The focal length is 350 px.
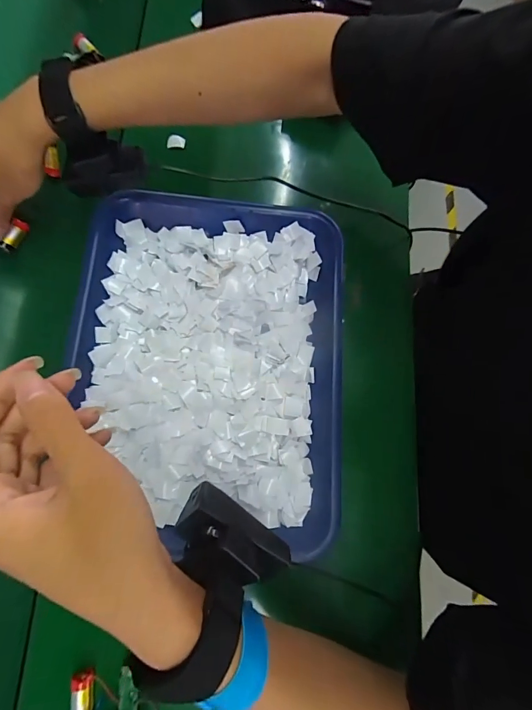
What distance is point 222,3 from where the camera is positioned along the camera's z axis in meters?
0.446

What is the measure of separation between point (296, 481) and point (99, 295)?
256 millimetres

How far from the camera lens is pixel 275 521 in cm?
31.8

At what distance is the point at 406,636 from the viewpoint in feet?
0.949

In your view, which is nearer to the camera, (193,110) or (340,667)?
(340,667)

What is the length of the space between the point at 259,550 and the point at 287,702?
0.264 feet

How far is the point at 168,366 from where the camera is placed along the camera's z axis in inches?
13.19

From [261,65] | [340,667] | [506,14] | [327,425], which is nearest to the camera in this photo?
[506,14]

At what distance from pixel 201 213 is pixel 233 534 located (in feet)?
1.002

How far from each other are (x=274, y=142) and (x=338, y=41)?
16.7cm

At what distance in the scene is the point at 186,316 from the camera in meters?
0.354

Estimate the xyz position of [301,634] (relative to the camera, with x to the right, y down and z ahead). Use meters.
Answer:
(0.025, 0.195, 0.243)

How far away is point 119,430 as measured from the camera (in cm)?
31.8

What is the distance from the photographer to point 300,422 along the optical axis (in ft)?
1.098

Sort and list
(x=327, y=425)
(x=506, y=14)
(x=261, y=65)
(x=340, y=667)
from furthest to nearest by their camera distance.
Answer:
1. (x=327, y=425)
2. (x=261, y=65)
3. (x=340, y=667)
4. (x=506, y=14)

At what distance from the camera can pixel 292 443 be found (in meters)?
0.327

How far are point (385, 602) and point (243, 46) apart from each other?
47.4 centimetres

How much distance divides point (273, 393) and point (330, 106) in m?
0.256

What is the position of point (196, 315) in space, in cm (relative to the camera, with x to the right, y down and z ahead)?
(-7.0, -4.0, 35.4)

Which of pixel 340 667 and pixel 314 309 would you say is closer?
pixel 340 667

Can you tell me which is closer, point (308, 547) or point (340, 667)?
point (340, 667)

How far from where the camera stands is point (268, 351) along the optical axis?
354 millimetres

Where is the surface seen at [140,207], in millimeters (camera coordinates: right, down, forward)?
(-130, -153, 361)
